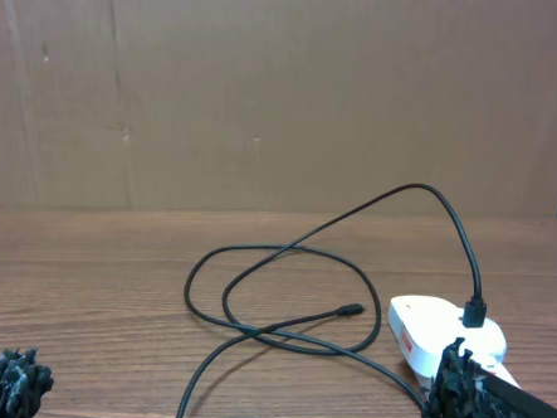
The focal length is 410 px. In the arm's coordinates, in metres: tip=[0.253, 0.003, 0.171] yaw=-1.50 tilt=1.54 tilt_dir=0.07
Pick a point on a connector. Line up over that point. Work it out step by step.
Connector: pixel (474, 314)
Where the gripper would land: below the picture
Gap right in the picture ≈ 0.173 m
Gap up in the picture ≈ 0.168 m
Picture right, in the arm's axes = (cos(yaw), sin(yaw)) = (cos(-1.50), sin(-1.50)) = (0.071, -0.997)
Picture up, in the arm's axes = (-sin(yaw), cos(yaw)) = (0.997, 0.071)
Move = gap right × picture right + gap up × picture up = 0.173 × (0.071, -0.997) + 0.168 × (0.997, 0.071) = (0.180, -0.161) m
Goal = tip + move = (0.253, 0.003) + (0.180, -0.161) = (0.433, -0.158) m
Distance to move = √(0.180² + (-0.161)²) = 0.241 m
Lined up already (within 0.02 m)? 0.241 ≥ 0.02, so no
